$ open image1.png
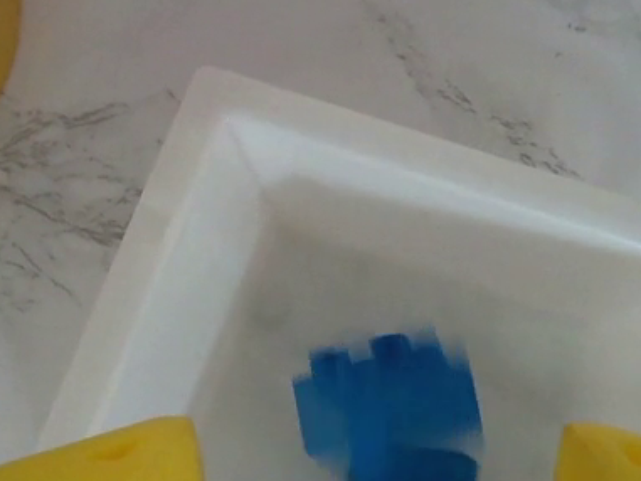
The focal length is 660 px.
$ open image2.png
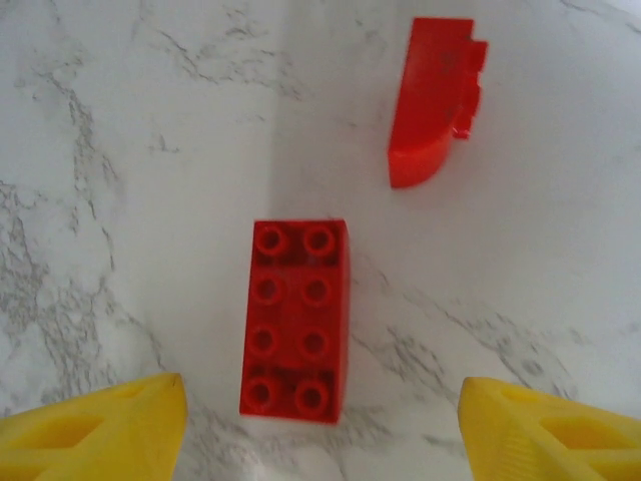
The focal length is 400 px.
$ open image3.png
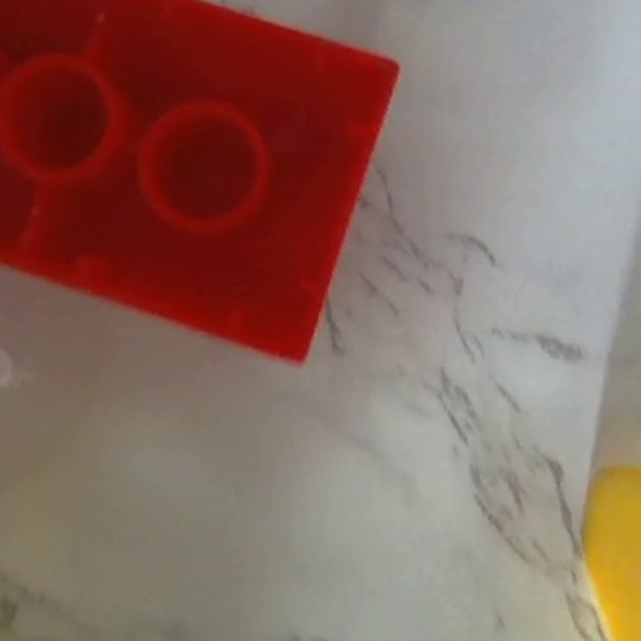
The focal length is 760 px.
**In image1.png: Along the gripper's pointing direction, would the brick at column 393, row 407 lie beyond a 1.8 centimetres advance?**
yes

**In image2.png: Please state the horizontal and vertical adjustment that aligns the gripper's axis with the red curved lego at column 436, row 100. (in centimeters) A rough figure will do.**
To face the red curved lego at column 436, row 100 head-on, the hand should translate 3 centimetres to the right and 6 centimetres up.

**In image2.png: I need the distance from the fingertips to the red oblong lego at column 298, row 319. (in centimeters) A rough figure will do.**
Measured from the fingertips, the red oblong lego at column 298, row 319 is 3 centimetres away.

